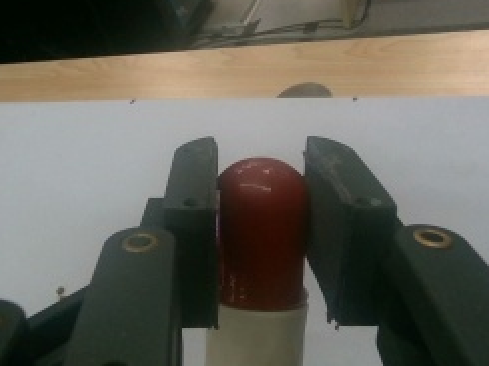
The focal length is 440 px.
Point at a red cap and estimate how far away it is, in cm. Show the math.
Pixel: (261, 185)
Edge pixels: (262, 159), (262, 309)
Span in pixels = 309 − 159 = 150 px
Actual span ≈ 3.3 cm
Depth = focal length × actual span ÷ span in pixels = 440 × 3.3 ÷ 150 = 9.7 cm
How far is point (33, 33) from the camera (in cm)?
127.0
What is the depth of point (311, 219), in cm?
9.5
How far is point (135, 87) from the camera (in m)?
0.459
